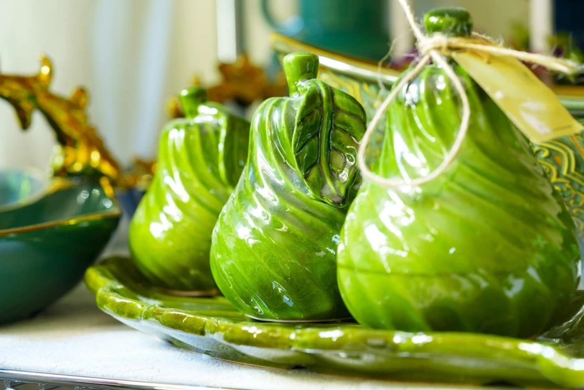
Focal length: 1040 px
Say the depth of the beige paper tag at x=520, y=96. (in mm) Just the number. 367
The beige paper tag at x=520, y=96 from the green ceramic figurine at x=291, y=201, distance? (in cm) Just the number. 9.8
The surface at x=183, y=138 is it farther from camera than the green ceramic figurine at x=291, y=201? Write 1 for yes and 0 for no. 1
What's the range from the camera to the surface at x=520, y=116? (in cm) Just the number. 36.3
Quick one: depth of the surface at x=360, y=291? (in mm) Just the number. 373
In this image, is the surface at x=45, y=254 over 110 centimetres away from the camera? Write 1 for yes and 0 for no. 0
